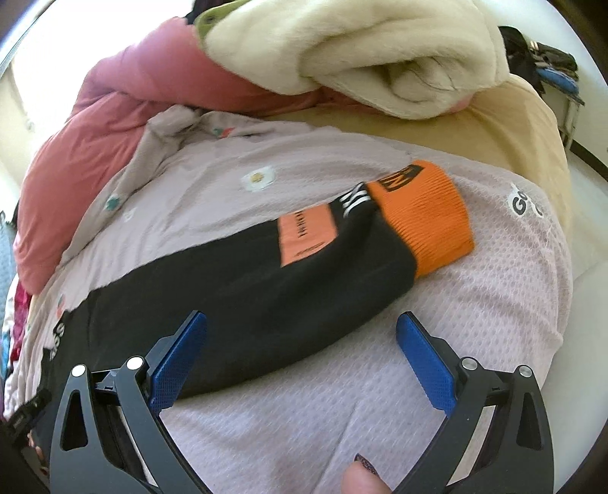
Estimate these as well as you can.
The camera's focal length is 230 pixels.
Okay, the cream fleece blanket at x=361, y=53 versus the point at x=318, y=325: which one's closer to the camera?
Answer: The point at x=318, y=325.
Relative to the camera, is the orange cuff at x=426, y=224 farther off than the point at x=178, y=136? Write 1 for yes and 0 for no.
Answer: 0
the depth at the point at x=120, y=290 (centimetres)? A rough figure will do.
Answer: 20 cm.
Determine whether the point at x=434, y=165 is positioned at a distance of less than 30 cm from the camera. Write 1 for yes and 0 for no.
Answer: 1
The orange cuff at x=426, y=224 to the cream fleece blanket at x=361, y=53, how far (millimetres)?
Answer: 151 mm.
